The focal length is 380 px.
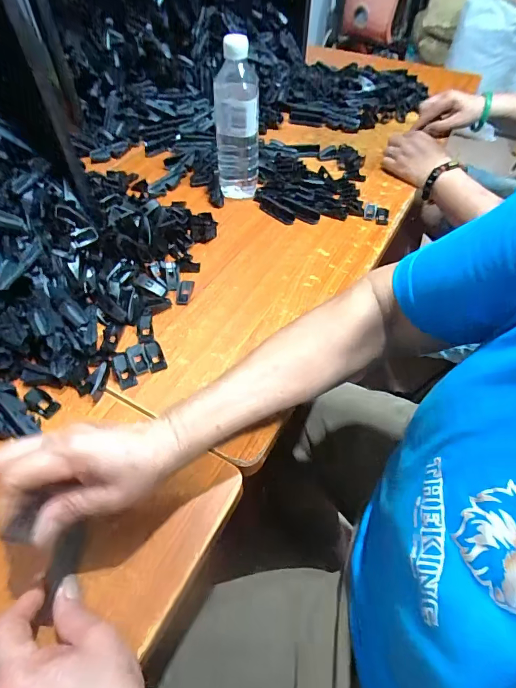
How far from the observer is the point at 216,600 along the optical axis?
1.404 ft

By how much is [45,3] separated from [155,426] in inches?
30.14

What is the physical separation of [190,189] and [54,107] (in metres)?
0.328

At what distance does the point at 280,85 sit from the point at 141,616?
39.63 inches

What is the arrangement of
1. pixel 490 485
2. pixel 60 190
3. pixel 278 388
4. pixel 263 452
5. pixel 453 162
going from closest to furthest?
pixel 490 485
pixel 278 388
pixel 263 452
pixel 60 190
pixel 453 162

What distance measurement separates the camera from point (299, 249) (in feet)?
1.863

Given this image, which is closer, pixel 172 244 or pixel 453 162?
pixel 172 244

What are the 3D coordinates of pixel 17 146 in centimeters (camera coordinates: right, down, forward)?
(-32.1, -26.4, 51.3)

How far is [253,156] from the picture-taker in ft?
1.988

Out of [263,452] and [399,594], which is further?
[263,452]

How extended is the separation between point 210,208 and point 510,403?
53.0 centimetres

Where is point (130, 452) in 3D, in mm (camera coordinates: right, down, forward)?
(-93, 79, 279)

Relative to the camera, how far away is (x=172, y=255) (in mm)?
547

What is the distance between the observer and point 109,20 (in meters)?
0.777

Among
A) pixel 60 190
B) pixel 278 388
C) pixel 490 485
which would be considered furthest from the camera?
pixel 60 190

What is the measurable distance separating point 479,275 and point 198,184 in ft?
1.784

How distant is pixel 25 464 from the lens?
251mm

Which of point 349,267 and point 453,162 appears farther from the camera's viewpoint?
point 453,162

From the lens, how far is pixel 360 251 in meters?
0.569

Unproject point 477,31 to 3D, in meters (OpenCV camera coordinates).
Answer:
(1.197, -1.703, 2.093)

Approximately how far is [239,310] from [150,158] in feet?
1.461

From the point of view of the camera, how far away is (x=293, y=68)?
94.4 centimetres

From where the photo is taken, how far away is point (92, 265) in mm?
495
